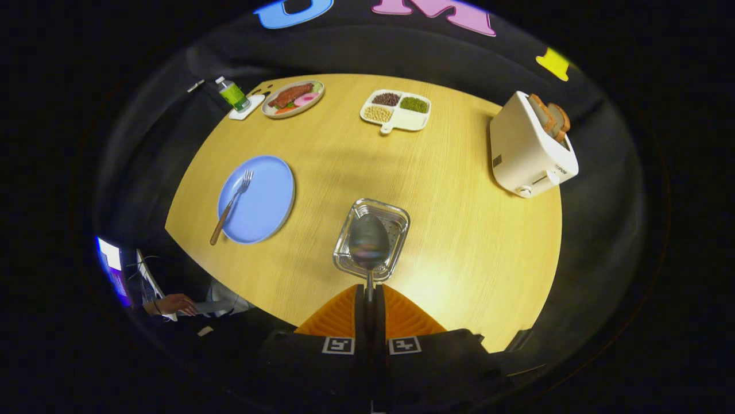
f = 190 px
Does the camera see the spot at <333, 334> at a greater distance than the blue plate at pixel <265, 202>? No
